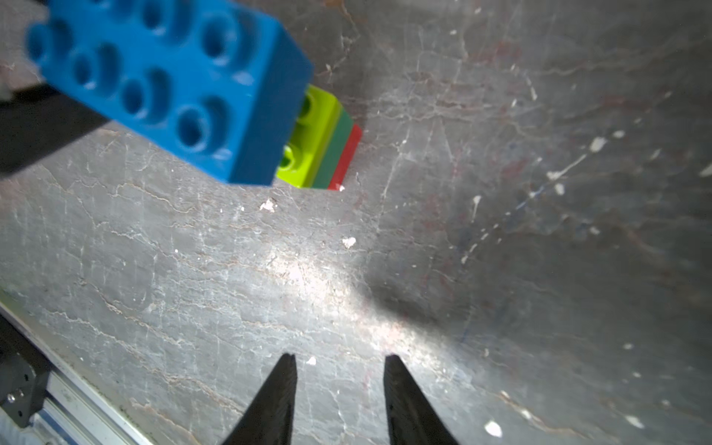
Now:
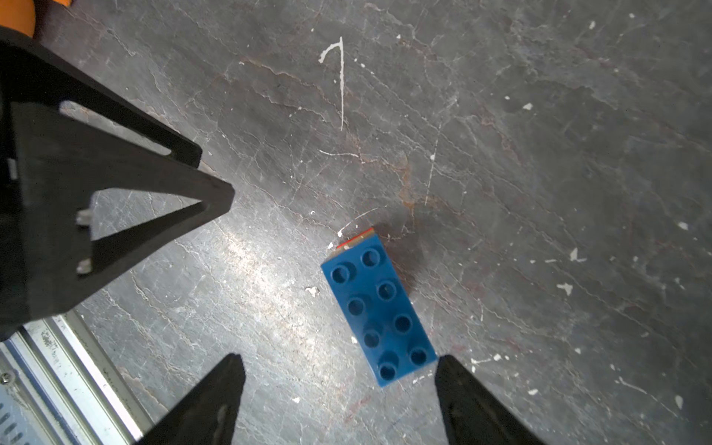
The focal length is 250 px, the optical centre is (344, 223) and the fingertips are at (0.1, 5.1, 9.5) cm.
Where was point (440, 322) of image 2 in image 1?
[463, 143]
